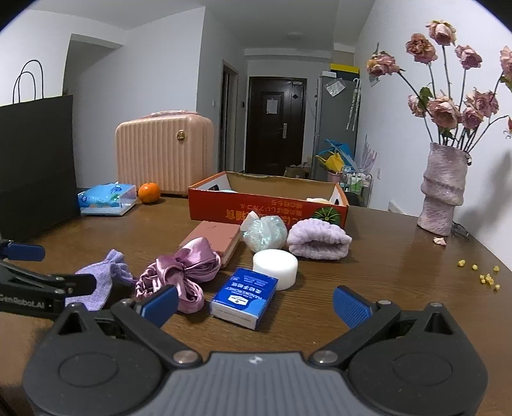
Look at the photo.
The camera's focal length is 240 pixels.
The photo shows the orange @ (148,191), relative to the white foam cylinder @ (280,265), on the left.
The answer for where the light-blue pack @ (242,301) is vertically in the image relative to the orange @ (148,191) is down.
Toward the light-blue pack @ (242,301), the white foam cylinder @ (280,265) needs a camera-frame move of 4.4 centimetres to the left, 2.9 centimetres down and 6.2 centimetres back.
